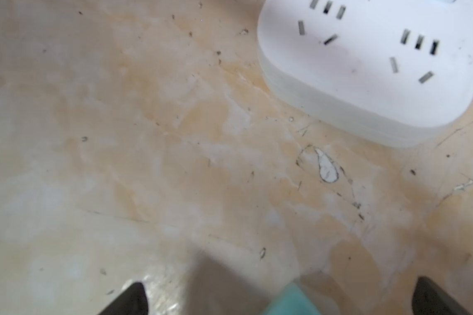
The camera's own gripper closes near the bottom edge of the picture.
Your fingertips get to the power strip located at column 378, row 15 if you move the hand 1.8 in right, 3.1 in up and 2.9 in forward.
